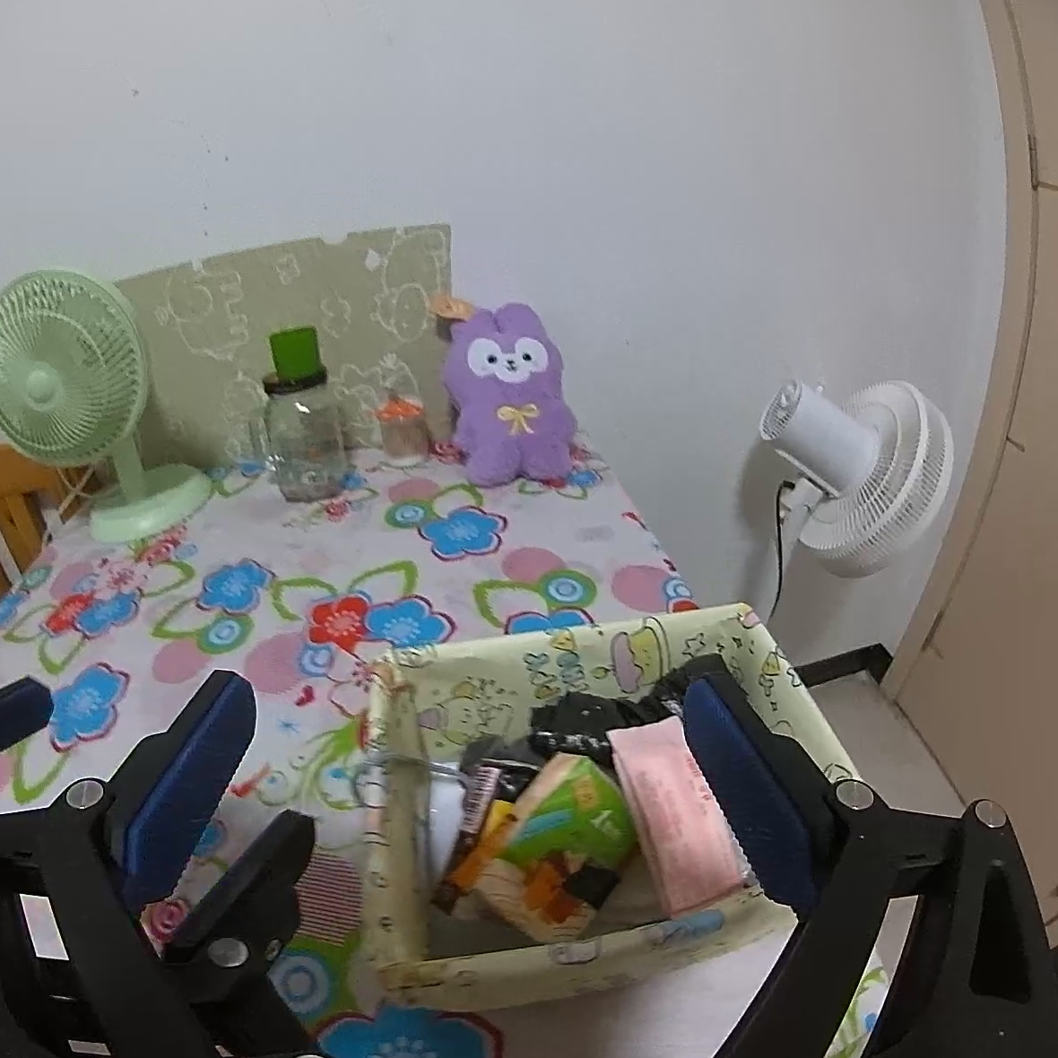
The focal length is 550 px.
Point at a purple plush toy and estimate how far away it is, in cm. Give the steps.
Position in the image: (511, 394)
Edge pixels: (448, 394), (563, 387)
Size in the image = sqrt((563 - 448)^2 + (394 - 387)^2) = 115 px
Real size ≈ 13.1 cm
Distance = focal length * real size / size in the image = 550 * 13.1 / 115 = 62.7 cm
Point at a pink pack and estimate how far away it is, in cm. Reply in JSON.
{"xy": [671, 816], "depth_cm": 19.0}
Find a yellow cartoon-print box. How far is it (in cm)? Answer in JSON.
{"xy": [563, 663], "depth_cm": 26.1}
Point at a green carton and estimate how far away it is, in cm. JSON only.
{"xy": [568, 816], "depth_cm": 19.2}
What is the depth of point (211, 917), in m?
0.07
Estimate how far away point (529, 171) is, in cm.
56.5
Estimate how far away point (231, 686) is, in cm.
10.2
